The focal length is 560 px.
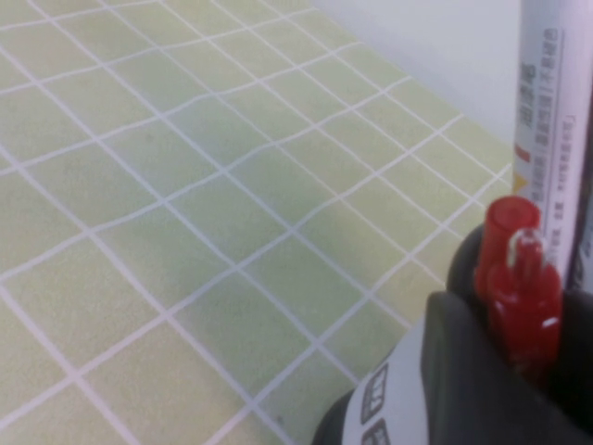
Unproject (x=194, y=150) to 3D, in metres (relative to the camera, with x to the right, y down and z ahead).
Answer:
(-0.048, -0.039, 0.282)

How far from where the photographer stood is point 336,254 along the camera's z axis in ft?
0.865

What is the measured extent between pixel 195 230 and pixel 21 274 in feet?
0.235

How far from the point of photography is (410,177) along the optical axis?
323 mm

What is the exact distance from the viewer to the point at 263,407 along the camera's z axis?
20.2 centimetres

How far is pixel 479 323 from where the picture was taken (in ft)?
0.319

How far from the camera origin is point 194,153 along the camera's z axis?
281 millimetres

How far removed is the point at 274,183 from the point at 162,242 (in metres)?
0.072

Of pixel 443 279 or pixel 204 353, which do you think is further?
pixel 443 279

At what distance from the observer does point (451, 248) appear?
29.1cm

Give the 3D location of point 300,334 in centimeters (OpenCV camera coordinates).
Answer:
(0.5, 4.3, 22.8)

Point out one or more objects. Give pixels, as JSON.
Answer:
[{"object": "white label", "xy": [371, 408]}, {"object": "red-capped pen", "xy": [519, 283]}, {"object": "white marker", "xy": [555, 111]}]

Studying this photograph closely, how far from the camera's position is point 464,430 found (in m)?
0.065

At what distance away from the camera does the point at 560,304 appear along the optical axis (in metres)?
0.091

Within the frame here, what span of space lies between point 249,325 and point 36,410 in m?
0.080

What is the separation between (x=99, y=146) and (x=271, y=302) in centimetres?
11.1

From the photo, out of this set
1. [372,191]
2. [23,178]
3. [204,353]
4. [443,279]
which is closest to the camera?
[204,353]
